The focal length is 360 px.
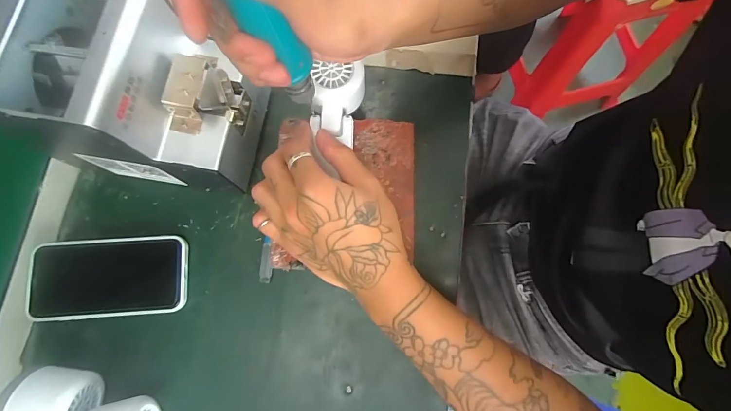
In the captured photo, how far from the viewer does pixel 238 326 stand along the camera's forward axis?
0.357 meters

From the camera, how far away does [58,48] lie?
270 mm

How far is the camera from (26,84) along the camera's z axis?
0.904ft

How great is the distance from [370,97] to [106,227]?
0.307 meters

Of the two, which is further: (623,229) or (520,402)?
(623,229)

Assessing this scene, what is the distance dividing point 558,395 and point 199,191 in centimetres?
37.3

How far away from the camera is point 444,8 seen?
26.5 centimetres

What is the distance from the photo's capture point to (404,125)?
0.349m

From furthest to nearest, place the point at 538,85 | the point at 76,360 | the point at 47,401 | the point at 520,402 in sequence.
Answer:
the point at 538,85
the point at 76,360
the point at 47,401
the point at 520,402

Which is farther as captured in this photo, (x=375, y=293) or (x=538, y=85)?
(x=538, y=85)

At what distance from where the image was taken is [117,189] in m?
0.379

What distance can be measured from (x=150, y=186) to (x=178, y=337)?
0.158 meters

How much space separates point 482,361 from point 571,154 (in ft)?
0.910

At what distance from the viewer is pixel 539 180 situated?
458 mm

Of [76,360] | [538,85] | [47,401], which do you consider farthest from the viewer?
[538,85]

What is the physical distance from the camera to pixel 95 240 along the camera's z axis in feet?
1.162

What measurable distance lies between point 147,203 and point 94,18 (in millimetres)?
174

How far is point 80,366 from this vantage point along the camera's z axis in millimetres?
342

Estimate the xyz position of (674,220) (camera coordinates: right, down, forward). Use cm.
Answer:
(20.9, 1.0, 24.2)

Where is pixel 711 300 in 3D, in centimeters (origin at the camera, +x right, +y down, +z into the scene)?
(21.1, 5.8, 21.8)

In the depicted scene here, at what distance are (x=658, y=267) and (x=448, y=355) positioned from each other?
0.165m

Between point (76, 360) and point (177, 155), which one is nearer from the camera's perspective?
point (177, 155)

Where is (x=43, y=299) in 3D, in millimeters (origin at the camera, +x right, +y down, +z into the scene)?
(-307, 90, 341)
